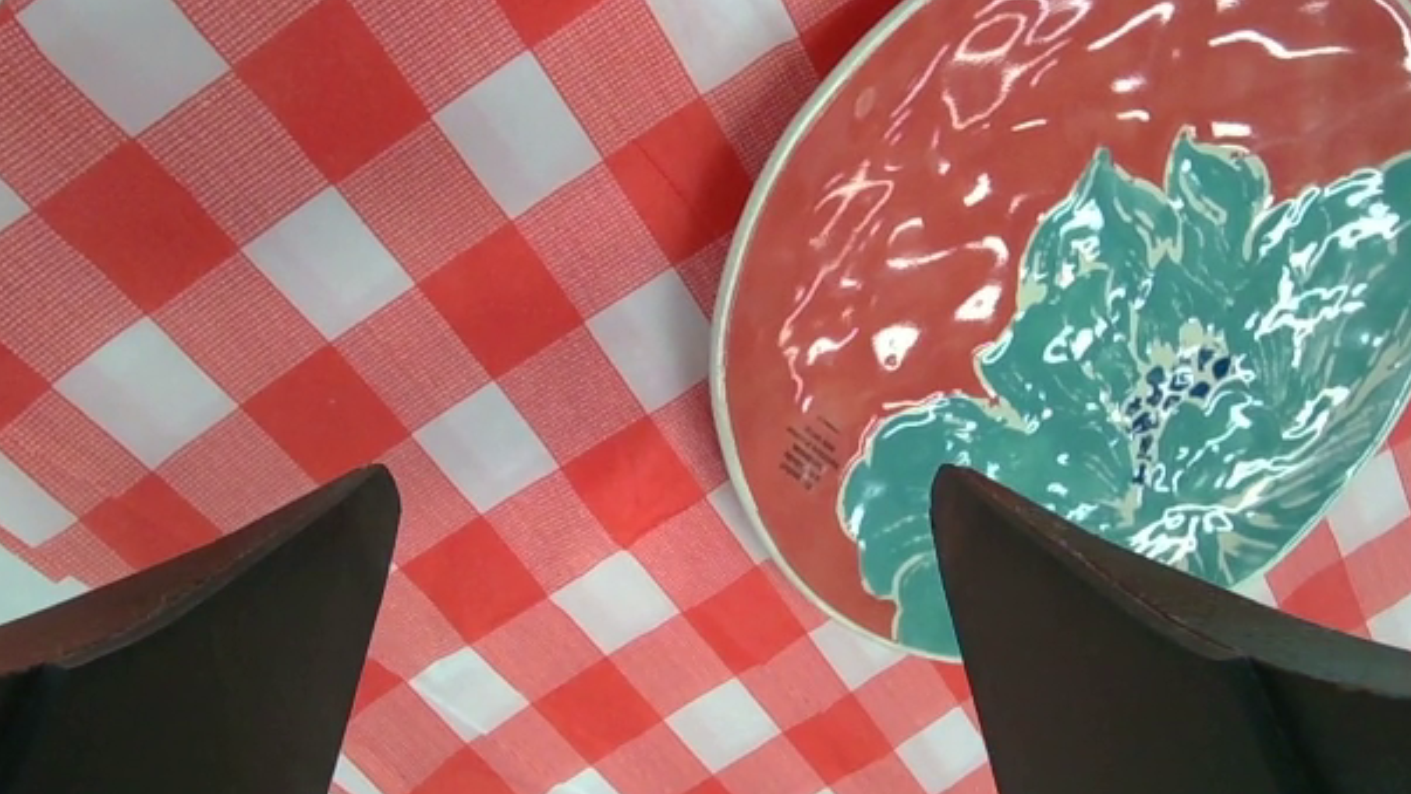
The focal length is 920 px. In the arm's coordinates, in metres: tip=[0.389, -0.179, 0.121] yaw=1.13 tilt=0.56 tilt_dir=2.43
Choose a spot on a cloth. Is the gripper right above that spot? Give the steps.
Cloth: at (354, 155)
Spot straight below the gripper: (602, 316)
Offset right in the image: about -0.058 m
Offset up in the image: about 0.043 m
Image right, in the arm's axes = (cos(yaw), sin(yaw)) = (cos(1.13), sin(1.13)) = (0.427, 0.904)
Image up, in the arm's axes = (-sin(yaw), cos(yaw)) = (-0.904, 0.427)
Move = offset right * image right + offset up * image up = -0.058 * (0.427, 0.904) + 0.043 * (-0.904, 0.427) = (-0.064, -0.034) m
Goal = tip + move = (0.389, -0.179) + (-0.064, -0.034) = (0.325, -0.213) m
Distance to move = sqrt((-0.064)^2 + (-0.034)^2) = 0.072 m
Lined up (within 0.02 m)? 0.072 >= 0.02, so no
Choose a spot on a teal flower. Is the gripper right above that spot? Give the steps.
Teal flower: at (1196, 371)
Spot straight below the gripper: (602, 316)
Offset right in the image: about 0.179 m
Offset up in the image: about -0.026 m
Image right, in the arm's axes = (cos(yaw), sin(yaw)) = (cos(1.13), sin(1.13)) = (0.427, 0.904)
Image up, in the arm's axes = (-sin(yaw), cos(yaw)) = (-0.904, 0.427)
Move = offset right * image right + offset up * image up = 0.179 * (0.427, 0.904) + (-0.026) * (-0.904, 0.427) = (0.100, 0.151) m
Goal = tip + move = (0.389, -0.179) + (0.100, 0.151) = (0.489, -0.028) m
Distance to move = sqrt(0.100^2 + 0.151^2) = 0.181 m
Lined up (within 0.02 m)? 0.181 >= 0.02, so no
